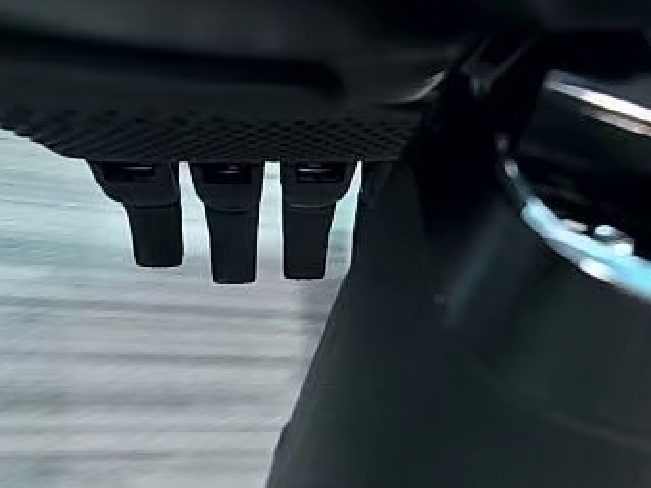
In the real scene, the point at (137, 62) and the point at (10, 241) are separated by 0.748 metres, point to point.
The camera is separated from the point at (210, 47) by 0.059 metres.
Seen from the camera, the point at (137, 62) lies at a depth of 0.061 metres.
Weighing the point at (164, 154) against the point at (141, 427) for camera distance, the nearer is the point at (164, 154).
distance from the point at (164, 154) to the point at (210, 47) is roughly 0.037 metres
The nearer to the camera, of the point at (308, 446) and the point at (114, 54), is the point at (114, 54).
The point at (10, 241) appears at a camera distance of 0.708 metres.
